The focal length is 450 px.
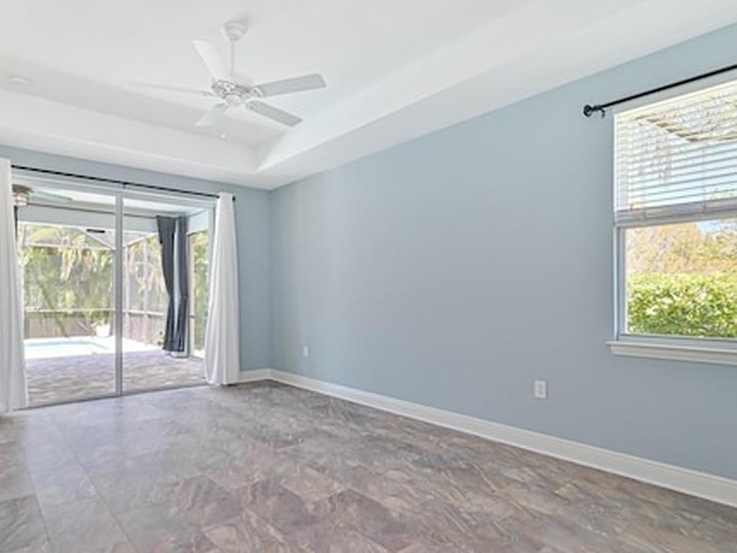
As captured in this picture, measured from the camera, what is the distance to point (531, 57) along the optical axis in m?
3.01

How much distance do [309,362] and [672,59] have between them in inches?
162

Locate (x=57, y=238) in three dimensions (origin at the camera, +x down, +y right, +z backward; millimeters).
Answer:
(-440, -3612, -4729)

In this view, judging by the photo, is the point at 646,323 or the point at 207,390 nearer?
the point at 646,323

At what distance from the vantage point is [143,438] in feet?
10.5

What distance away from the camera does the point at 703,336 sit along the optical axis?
2.89 metres

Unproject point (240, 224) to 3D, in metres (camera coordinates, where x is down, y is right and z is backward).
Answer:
(-0.66, -1.72, -5.72)

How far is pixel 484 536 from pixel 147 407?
3392 millimetres

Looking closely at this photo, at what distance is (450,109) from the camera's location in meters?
3.72

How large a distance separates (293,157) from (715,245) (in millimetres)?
3489

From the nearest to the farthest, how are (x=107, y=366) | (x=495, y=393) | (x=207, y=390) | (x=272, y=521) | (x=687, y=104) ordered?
(x=272, y=521), (x=687, y=104), (x=495, y=393), (x=207, y=390), (x=107, y=366)

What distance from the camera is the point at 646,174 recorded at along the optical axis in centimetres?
311

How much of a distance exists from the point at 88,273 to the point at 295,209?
263 centimetres

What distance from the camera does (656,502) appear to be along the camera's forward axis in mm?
2637

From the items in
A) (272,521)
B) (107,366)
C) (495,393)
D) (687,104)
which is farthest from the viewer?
(107,366)

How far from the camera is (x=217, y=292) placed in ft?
17.4

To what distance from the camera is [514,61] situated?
3.04 metres

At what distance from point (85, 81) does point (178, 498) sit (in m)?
3.31

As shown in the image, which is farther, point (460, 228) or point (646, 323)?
point (460, 228)

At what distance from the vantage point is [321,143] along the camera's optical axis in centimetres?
436

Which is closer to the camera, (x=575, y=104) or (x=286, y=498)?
(x=286, y=498)

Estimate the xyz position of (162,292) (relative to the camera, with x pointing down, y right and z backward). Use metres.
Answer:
(0.25, -3.29, -6.67)

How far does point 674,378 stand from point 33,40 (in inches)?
182
